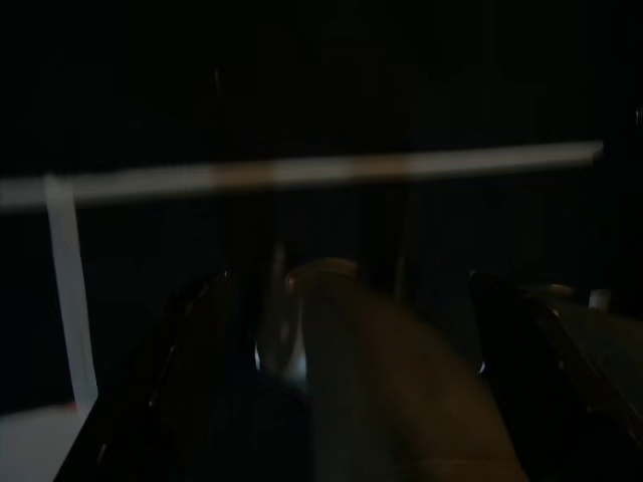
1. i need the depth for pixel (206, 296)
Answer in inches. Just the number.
3.6
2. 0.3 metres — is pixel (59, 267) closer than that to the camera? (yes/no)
no
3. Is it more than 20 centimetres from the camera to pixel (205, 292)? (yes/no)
no
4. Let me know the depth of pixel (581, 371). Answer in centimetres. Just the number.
6.9
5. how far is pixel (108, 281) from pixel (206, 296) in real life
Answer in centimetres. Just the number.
59.9
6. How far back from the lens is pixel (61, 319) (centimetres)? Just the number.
60.2
